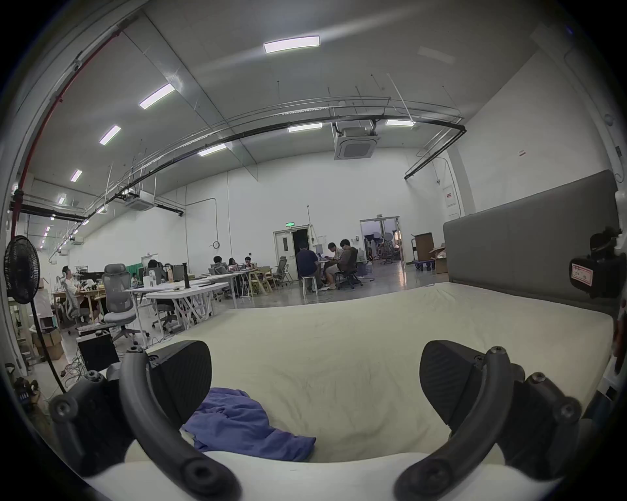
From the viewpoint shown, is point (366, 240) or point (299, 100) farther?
point (366, 240)

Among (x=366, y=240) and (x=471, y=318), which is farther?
(x=366, y=240)

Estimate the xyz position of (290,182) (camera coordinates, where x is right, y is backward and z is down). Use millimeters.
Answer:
(-976, -7284, -2817)

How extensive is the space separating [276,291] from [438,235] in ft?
22.407

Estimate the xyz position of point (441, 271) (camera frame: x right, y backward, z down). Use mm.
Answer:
(3296, -4091, 529)

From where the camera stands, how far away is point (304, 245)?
7187mm

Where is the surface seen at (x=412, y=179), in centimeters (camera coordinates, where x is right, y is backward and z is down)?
(431.2, -701.8, -315.1)

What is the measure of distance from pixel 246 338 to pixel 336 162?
25.350ft

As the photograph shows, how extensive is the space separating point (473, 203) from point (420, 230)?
8.888 feet

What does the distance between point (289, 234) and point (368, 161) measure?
4607 millimetres

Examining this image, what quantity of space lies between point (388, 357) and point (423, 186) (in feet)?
27.865

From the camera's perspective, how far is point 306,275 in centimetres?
417.3

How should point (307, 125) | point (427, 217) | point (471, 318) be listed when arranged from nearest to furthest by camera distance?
point (471, 318) < point (307, 125) < point (427, 217)

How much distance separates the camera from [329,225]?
7.186m

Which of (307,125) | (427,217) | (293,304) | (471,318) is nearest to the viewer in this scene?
(471,318)

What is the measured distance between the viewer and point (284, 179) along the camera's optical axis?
7296 millimetres

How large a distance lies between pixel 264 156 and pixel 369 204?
478.9cm

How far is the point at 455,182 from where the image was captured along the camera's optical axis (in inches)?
227.70

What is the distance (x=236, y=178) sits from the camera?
738.3cm

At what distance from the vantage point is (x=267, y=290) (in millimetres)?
5317

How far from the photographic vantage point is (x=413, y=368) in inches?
16.79

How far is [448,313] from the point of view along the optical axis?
2.395ft

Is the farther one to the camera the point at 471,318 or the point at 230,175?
the point at 230,175
